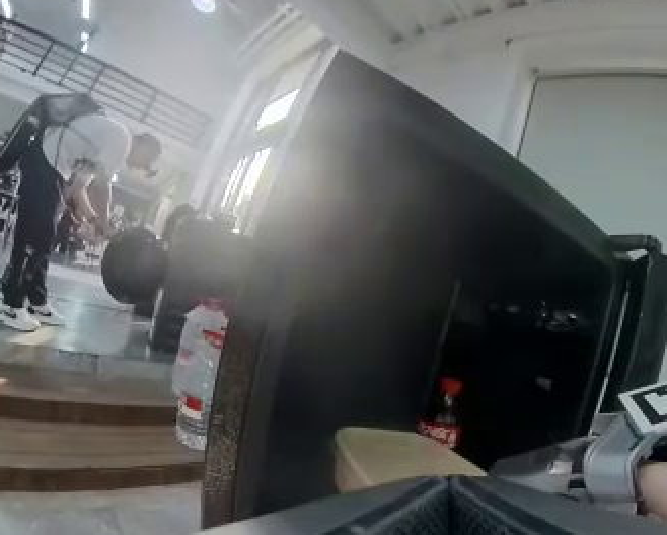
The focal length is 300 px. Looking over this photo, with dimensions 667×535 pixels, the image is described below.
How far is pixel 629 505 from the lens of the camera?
7.3cm

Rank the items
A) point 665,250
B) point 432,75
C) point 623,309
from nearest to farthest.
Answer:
1. point 623,309
2. point 665,250
3. point 432,75

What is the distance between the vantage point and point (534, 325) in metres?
0.329

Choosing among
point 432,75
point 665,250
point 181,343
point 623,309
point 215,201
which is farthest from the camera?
point 215,201

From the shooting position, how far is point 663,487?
0.063 m

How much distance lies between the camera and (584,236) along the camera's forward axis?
25.7 centimetres

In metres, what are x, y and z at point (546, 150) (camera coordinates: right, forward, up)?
(1.179, 1.505, 0.761)

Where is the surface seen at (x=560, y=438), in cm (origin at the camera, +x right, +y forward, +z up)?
(25.4, 25.1, -19.9)

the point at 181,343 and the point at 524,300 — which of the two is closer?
the point at 524,300

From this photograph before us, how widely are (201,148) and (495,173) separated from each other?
5063 mm

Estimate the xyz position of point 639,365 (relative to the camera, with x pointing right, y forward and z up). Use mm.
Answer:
(324, 208, -97)

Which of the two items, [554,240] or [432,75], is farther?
[432,75]

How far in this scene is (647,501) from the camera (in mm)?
67

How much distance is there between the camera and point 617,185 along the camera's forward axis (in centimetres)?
112.1

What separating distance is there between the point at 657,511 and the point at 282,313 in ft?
0.799

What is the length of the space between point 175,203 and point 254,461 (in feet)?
15.892

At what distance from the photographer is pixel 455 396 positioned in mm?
366

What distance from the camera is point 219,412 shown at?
191 millimetres

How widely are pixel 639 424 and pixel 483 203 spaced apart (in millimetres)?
225

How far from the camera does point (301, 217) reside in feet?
0.668

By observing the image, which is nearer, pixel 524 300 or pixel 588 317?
pixel 588 317

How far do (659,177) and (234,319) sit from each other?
1.847 meters

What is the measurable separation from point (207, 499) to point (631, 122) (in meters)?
2.190
